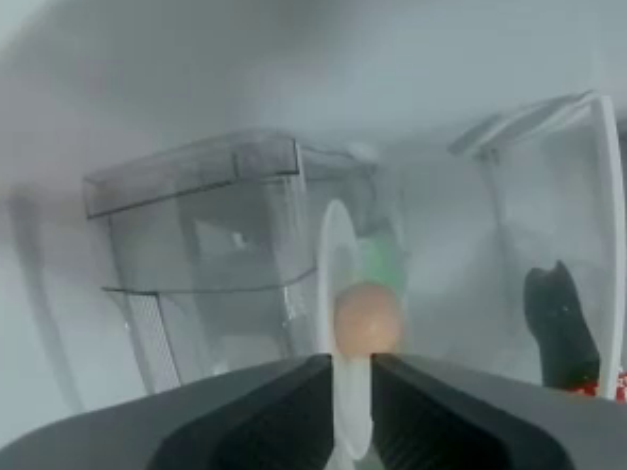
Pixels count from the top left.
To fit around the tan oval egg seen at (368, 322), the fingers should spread 37 millimeters.
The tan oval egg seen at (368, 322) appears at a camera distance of 169 millimeters.
